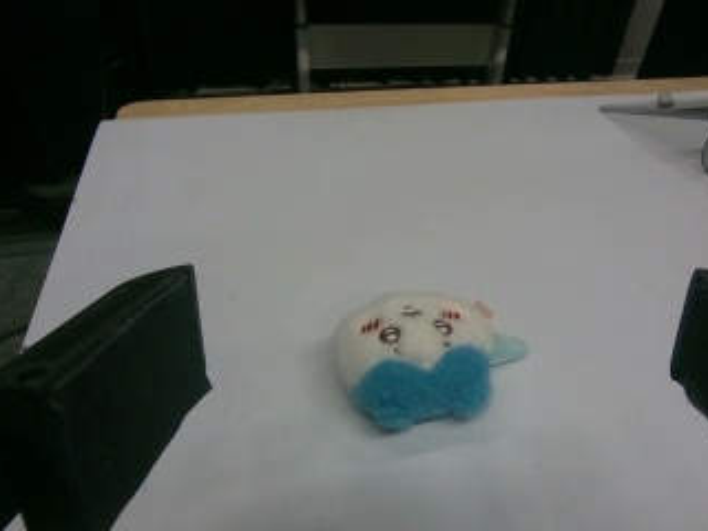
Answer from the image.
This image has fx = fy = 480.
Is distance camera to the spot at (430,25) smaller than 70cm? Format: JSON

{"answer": false}

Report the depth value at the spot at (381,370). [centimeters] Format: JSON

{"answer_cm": 17.7}

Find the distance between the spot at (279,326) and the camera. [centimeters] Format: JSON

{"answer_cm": 23.3}

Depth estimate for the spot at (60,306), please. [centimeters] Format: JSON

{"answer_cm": 24.3}

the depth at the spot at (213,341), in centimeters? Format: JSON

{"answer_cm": 22.4}

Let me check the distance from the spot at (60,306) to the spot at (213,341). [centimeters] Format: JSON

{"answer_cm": 8.2}

